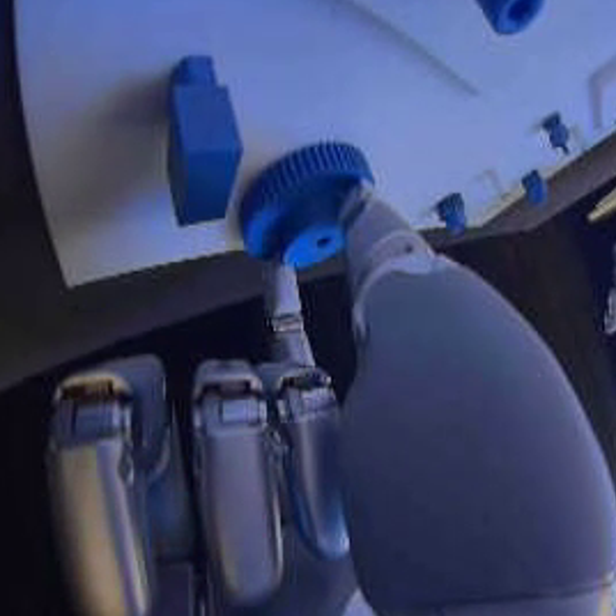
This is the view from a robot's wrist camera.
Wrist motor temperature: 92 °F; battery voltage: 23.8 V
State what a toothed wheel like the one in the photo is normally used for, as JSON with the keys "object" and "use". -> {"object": "gear", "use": "transmitting rotation between moving parts"}
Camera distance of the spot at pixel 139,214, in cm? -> Around 10.7 cm
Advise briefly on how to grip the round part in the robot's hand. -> Pinch it gently by its rim.
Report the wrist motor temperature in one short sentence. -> The wrist motor temperature is 92 °F.
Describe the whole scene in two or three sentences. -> A grey and silver robotic hand is holding a blue toothed wheel between its thumb and a finger, near the edge of a pale surface. A blue block with a narrower top stands to the left, and several smaller blue parts are scattered to the right. The area beyond the pale surface is dark.
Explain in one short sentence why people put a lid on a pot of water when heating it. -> A lid traps heat so the water boils faster.
